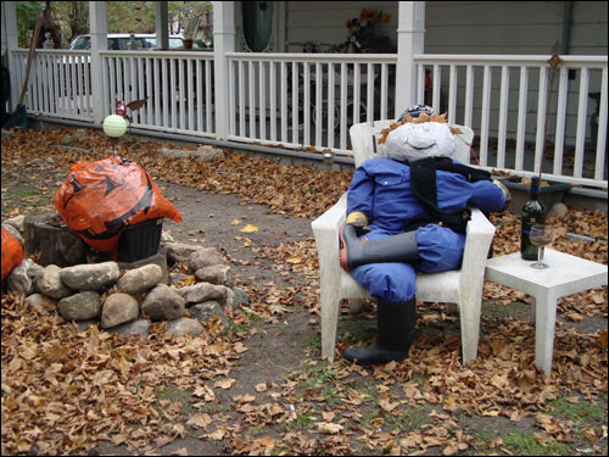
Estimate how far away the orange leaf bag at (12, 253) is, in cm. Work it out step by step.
Opposite edges: (3, 224), (3, 282)
Physical size ~ 31.9 cm
Size in pixels = 282 - 224 = 58 px
Focal length ~ 780 px
Depth = focal length * physical size / size in pixels = 780 * 31.9 / 58 = 429.0 cm
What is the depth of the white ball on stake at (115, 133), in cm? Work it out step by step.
Opposite edges: (127, 121), (112, 154)
Physical size ~ 24.8 cm
Size in pixels = sqrt((127 - 112)**2 + (154 - 121)**2) = 36 px
Depth = focal length * physical size / size in pixels = 780 * 24.8 / 36 = 537.3 cm
